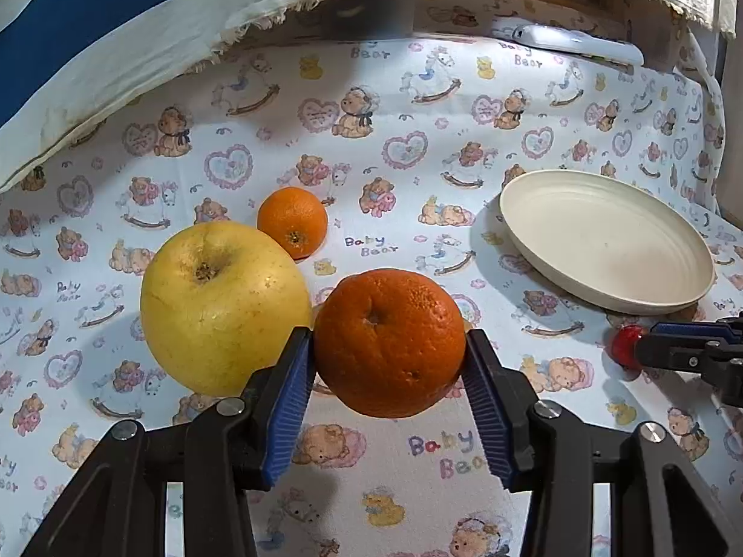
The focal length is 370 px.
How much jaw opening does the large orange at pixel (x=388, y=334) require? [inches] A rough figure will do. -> 2 in
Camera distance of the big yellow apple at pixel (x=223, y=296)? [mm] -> 138 mm
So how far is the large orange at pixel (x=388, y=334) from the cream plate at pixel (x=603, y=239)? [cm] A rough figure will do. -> 26 cm
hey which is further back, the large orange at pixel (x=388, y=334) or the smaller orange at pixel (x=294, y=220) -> The smaller orange
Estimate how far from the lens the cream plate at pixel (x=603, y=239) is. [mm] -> 277 mm
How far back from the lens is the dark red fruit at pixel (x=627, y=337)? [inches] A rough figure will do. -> 7 in
